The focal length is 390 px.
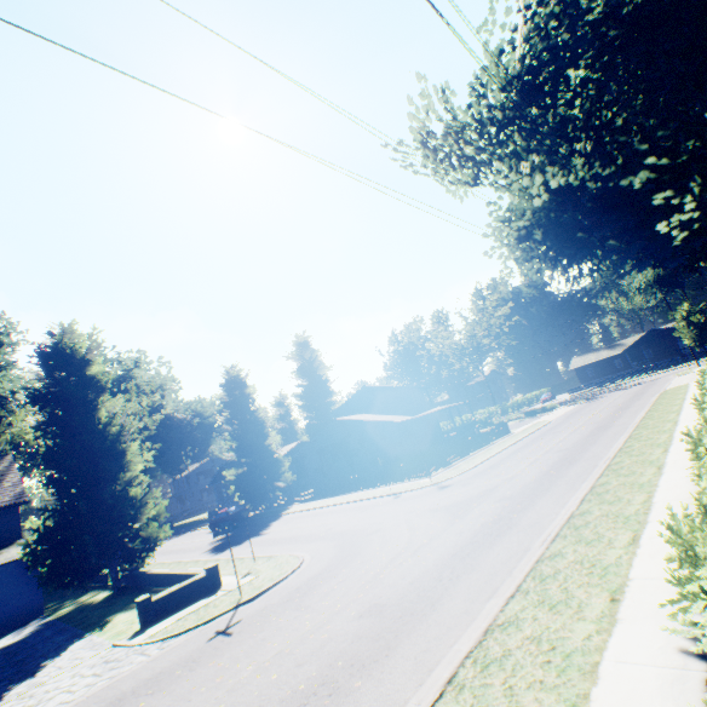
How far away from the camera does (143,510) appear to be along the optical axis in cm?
2236

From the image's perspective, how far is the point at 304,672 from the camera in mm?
7368

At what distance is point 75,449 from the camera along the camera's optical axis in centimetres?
2233

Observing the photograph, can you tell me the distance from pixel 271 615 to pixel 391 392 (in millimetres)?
37779

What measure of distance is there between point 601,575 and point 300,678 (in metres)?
5.92

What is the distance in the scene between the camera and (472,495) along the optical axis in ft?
55.9

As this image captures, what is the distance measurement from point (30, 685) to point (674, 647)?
16.4 m

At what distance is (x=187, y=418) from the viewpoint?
65.3 m

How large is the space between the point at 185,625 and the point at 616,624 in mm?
12018

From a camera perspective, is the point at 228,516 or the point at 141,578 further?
the point at 228,516

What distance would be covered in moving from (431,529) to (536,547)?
5017 millimetres

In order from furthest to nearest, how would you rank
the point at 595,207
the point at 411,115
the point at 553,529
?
1. the point at 595,207
2. the point at 411,115
3. the point at 553,529

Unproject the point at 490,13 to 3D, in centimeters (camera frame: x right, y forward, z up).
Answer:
(402, 1125, 987)

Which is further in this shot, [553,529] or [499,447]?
[499,447]

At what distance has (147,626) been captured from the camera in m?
13.4

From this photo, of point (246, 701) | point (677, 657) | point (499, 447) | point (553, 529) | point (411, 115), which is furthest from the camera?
point (499, 447)

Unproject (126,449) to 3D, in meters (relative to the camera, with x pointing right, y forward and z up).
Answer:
(-13.73, 23.90, -5.87)

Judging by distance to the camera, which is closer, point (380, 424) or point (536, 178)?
point (536, 178)

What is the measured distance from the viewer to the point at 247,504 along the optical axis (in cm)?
4301

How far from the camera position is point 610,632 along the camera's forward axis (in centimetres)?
549

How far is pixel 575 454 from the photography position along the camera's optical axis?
18.6 metres

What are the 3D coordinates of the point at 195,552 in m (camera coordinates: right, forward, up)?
(-11.00, 27.33, -13.97)

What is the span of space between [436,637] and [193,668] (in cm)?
604
